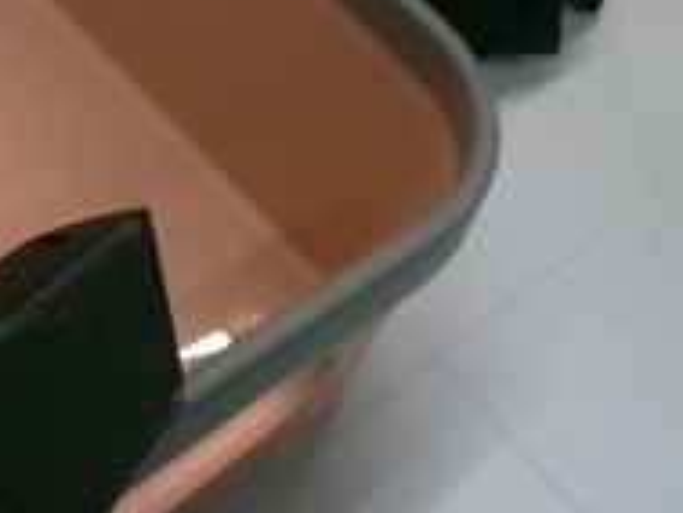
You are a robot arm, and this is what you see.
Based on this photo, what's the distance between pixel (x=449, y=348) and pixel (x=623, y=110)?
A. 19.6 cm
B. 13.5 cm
B

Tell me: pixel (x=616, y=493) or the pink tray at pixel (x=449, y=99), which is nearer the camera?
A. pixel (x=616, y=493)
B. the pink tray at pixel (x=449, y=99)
B

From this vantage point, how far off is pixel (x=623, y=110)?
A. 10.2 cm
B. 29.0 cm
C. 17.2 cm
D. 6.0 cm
B

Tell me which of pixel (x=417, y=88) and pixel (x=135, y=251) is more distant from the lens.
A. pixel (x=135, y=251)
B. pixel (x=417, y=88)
B

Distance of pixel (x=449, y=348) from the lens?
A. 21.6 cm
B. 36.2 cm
A

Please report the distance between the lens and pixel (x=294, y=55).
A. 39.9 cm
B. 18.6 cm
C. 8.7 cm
B

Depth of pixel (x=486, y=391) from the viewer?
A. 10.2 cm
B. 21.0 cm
B

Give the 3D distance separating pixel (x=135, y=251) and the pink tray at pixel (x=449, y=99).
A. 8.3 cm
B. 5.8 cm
A

